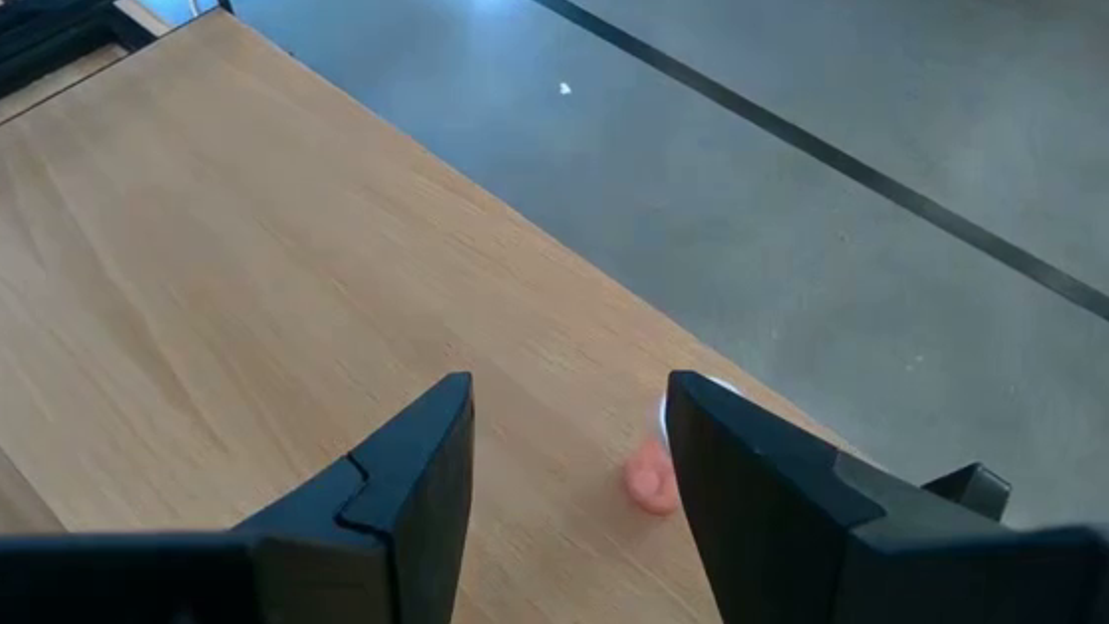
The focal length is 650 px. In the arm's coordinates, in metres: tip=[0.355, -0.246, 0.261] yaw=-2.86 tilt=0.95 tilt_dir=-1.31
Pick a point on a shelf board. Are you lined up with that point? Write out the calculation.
Shelf board: at (229, 249)
Going straight down, the gripper lands at: (539, 555)
Gap right in the image ≈ -0.127 m
Gap up in the image ≈ 0.116 m
Image right, in the arm's axes = (cos(yaw), sin(yaw)) = (cos(-2.86), sin(-2.86)) = (-0.961, -0.278)
Image up, in the arm's axes = (-sin(yaw), cos(yaw)) = (0.278, -0.961)
Move = gap right × image right + gap up × image up = -0.127 × (-0.961, -0.278) + 0.116 × (0.278, -0.961) = (0.154, -0.076) m
Target = tip + move = (0.355, -0.246) + (0.154, -0.076) = (0.509, -0.322) m
Length of the move = √(0.154² + (-0.076)²) = 0.172 m
Lined up (within 0.02 m)? 0.172 ≥ 0.02, so no
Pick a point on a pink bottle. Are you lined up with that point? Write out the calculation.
Pink bottle: at (650, 479)
Going straight down, the gripper lands at: (539, 555)
Gap right in the image ≈ 0.040 m
Gap up in the image ≈ 0.025 m
Image right, in the arm's axes = (cos(yaw), sin(yaw)) = (cos(-2.86), sin(-2.86)) = (-0.961, -0.278)
Image up, in the arm's axes = (-sin(yaw), cos(yaw)) = (0.278, -0.961)
Move = gap right × image right + gap up × image up = 0.040 × (-0.961, -0.278) + 0.025 × (0.278, -0.961) = (-0.031, -0.035) m
Target = tip + move = (0.355, -0.246) + (-0.031, -0.035) = (0.324, -0.281) m
Length of the move = √((-0.031)² + (-0.035)²) = 0.047 m
Lined up (within 0.02 m)? 0.047 ≥ 0.02, so no
